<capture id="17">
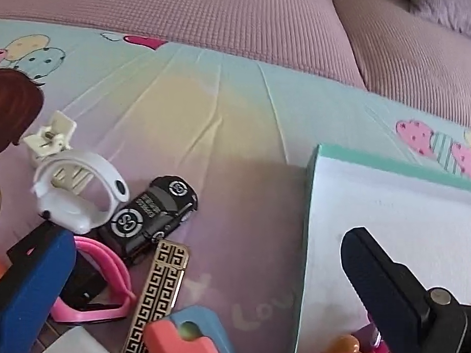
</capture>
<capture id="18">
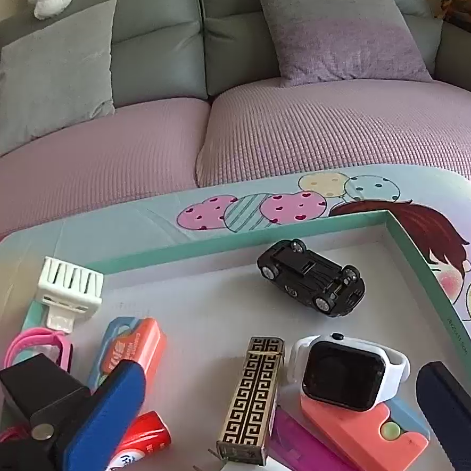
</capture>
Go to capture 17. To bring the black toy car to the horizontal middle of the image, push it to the right.
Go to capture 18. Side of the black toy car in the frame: right.
